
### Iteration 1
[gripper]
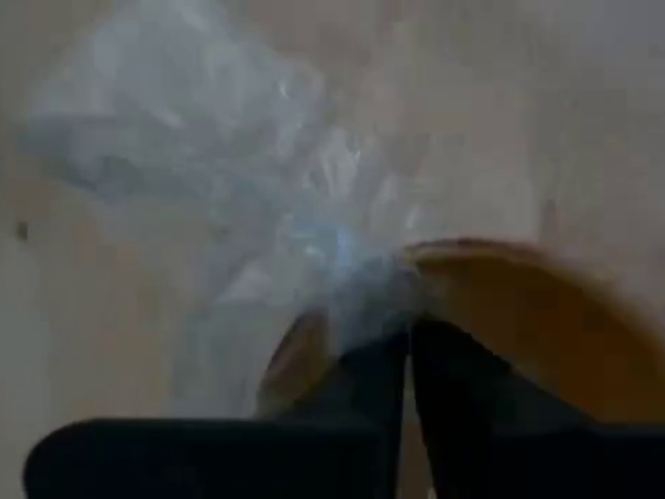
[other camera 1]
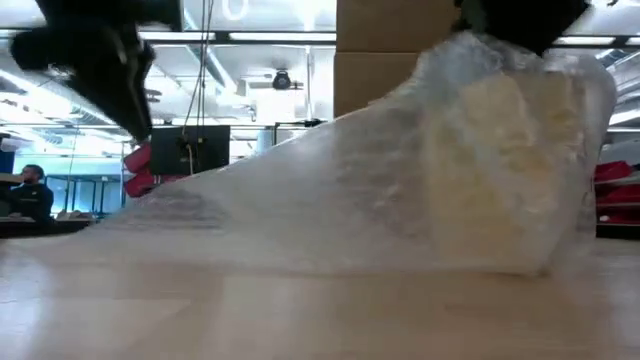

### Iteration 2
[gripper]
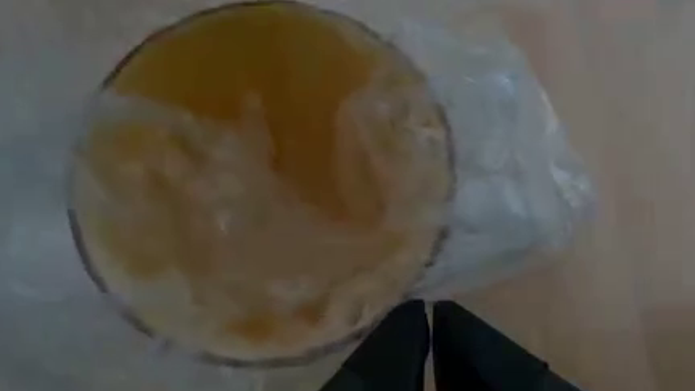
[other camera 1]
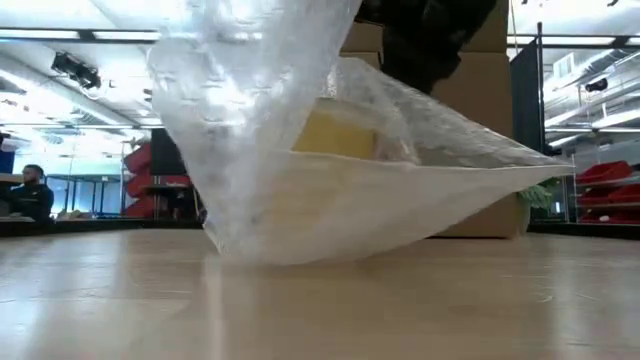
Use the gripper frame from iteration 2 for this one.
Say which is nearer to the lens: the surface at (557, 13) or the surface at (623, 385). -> surface at (623, 385)
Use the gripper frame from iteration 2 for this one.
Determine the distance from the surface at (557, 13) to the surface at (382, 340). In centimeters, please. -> 26.3
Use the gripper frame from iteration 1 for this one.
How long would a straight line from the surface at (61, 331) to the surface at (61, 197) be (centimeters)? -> 6.2
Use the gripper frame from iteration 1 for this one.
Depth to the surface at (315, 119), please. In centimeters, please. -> 20.9
